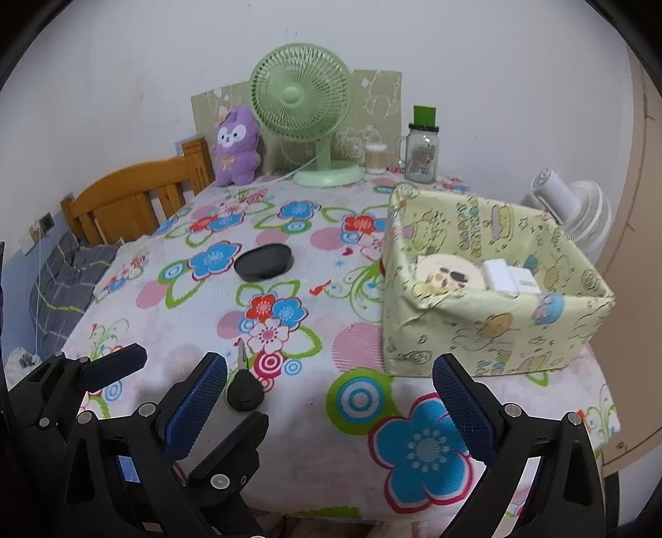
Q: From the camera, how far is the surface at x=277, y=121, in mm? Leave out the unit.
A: 426
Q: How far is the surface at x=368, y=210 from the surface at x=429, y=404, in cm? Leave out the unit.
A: 34.2
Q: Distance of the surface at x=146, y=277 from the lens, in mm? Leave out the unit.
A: 325
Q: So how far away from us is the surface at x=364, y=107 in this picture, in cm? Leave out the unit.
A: 55.2
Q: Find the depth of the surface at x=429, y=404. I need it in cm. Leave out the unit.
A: 17.3
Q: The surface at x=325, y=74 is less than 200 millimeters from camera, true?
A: No
